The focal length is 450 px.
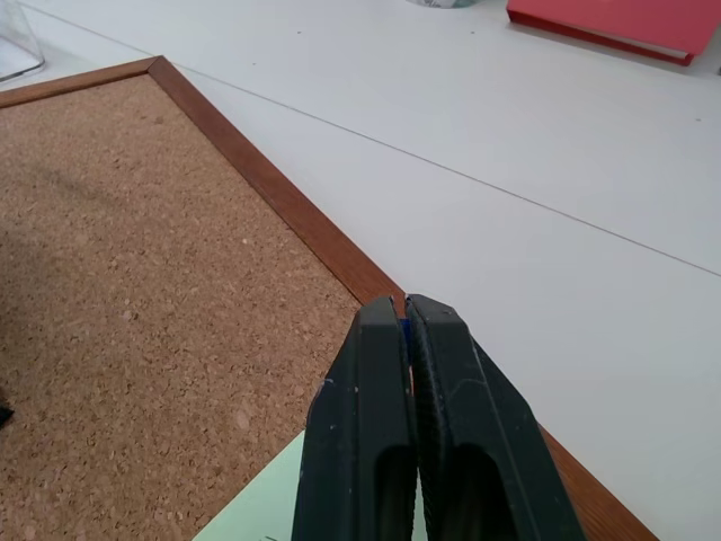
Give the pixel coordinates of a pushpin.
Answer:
[403,328]

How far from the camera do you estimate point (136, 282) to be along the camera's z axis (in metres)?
0.19

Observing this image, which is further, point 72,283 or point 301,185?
point 301,185

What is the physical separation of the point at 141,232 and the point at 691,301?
25.9cm

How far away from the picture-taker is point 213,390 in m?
0.16

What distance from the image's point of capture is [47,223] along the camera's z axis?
0.21 metres

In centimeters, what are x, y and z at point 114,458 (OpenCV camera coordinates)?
(-7.7, 6.0, 13.9)

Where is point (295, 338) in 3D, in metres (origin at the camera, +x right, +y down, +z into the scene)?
(-0.023, 0.027, 0.172)

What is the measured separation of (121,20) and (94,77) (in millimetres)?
119

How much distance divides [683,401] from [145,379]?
0.667 ft

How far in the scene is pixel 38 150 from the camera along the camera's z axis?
24.5cm

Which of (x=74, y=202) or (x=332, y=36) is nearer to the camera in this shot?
(x=74, y=202)

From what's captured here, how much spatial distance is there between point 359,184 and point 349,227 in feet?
0.12

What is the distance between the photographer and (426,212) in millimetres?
235

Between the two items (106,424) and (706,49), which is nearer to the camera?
(106,424)

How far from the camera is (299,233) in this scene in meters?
0.21

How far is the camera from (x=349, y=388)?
0.224 feet

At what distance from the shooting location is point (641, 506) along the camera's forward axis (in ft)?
0.46
